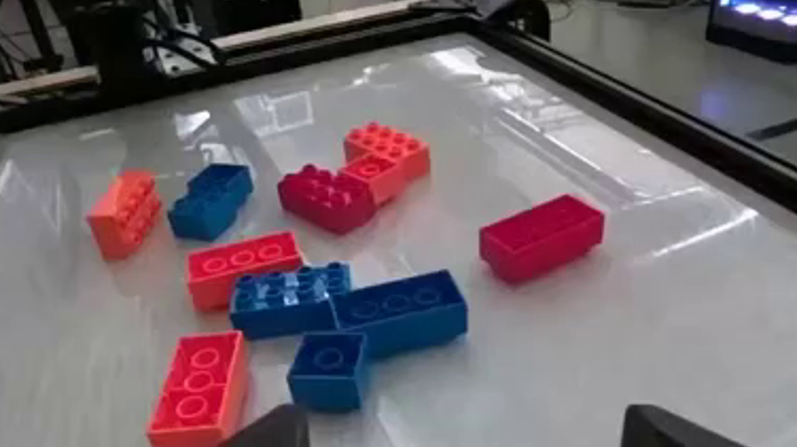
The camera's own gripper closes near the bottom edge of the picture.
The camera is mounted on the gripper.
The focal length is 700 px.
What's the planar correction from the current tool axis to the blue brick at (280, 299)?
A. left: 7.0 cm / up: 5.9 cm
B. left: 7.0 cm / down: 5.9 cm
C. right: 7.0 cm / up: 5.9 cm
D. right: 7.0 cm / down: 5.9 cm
B.

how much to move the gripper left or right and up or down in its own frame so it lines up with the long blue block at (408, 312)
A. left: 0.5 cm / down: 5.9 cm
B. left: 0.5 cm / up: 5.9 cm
A.

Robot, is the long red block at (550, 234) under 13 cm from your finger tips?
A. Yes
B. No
B.

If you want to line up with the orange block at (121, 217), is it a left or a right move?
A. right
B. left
B.

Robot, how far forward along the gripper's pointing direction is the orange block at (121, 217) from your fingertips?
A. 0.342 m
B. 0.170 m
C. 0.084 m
A.

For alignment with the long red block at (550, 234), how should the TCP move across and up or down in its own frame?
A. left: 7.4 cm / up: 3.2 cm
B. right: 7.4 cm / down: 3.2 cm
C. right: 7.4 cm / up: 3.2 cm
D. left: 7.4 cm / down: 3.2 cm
B.

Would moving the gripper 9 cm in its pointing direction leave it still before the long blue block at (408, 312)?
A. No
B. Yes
B.

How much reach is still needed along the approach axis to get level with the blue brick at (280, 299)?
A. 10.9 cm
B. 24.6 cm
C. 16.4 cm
B.

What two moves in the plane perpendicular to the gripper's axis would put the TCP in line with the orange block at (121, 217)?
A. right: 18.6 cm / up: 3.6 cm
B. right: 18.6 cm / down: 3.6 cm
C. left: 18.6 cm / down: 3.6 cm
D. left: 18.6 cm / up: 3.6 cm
C.

